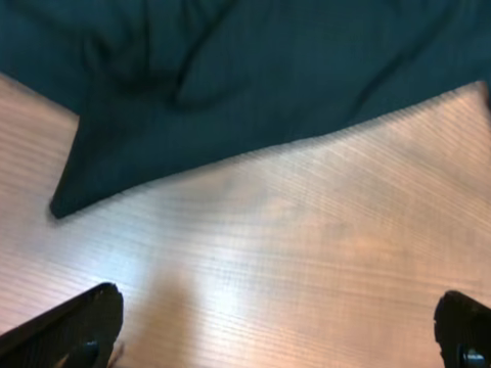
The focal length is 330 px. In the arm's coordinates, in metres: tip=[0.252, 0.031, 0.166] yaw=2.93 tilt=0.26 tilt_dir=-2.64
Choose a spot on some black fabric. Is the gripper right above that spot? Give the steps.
Black fabric: at (199, 81)
Where the gripper would land: (235, 166)
Error right in the image: about -0.024 m
Error up in the image: about 0.063 m
Image right, in the arm's axes = (cos(yaw), sin(yaw)) = (cos(2.93), sin(2.93)) = (-0.978, 0.210)
Image up, in the arm's axes = (-sin(yaw), cos(yaw)) = (-0.210, -0.978)
Move = error right * image right + error up * image up = -0.024 * (-0.978, 0.210) + 0.063 * (-0.210, -0.978) = (0.010, -0.067) m
Goal = tip + move = (0.252, 0.031) + (0.010, -0.067) = (0.262, -0.036) m
Distance to move = sqrt(0.010^2 + (-0.067)^2) = 0.068 m
Lined up (within 0.02 m)? 0.068 >= 0.02, so no
